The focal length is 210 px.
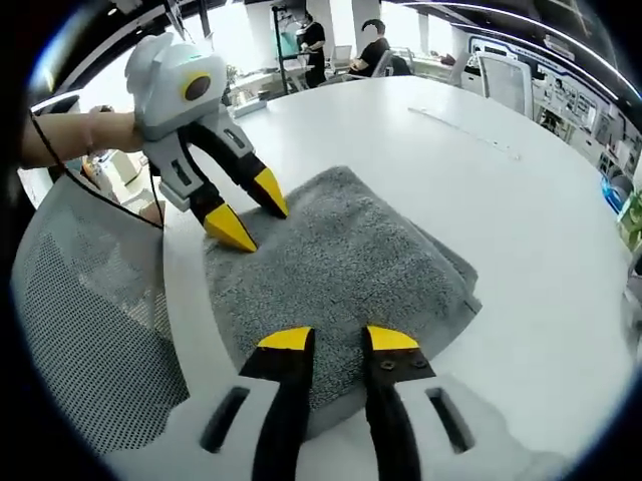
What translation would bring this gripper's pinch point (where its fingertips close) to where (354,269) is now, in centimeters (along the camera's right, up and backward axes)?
(0.4, 3.1, -1.6)

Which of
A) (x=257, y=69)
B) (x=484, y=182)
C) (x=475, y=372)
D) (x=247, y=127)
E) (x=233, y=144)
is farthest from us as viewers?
(x=257, y=69)

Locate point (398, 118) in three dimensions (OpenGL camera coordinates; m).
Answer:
(0.142, 0.246, -0.392)

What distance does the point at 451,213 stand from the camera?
0.669 ft

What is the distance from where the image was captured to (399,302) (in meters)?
0.125

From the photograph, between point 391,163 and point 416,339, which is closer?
point 416,339

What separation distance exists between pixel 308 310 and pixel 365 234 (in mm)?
70

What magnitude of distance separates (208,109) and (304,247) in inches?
5.83

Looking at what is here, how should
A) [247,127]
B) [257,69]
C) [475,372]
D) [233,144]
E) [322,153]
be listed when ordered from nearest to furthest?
[475,372] → [233,144] → [322,153] → [247,127] → [257,69]

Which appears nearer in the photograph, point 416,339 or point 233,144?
point 416,339

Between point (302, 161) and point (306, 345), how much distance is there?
26.4 cm

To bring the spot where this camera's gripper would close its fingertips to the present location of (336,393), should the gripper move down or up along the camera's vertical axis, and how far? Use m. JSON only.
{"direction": "down", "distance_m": 0.037}

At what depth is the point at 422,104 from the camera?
471mm

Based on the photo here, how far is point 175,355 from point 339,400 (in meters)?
0.154

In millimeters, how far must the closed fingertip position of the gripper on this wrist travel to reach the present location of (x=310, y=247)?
63

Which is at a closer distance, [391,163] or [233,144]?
[233,144]

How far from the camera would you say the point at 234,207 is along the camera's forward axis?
0.249m

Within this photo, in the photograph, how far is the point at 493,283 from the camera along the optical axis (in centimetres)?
14.6

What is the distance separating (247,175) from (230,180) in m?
0.152

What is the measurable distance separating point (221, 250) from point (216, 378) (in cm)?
11.4

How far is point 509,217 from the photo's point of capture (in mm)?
190

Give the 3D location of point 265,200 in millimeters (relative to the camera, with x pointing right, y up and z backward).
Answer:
(-62, 30, -189)

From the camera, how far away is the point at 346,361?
10.7 cm

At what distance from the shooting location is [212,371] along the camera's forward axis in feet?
0.410

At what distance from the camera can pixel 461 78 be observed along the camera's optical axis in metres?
1.594

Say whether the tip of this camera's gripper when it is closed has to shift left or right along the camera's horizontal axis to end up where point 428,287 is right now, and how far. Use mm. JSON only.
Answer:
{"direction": "right", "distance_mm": 51}

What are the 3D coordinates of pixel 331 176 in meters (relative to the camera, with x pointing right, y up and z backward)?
(-0.001, 0.057, -0.208)
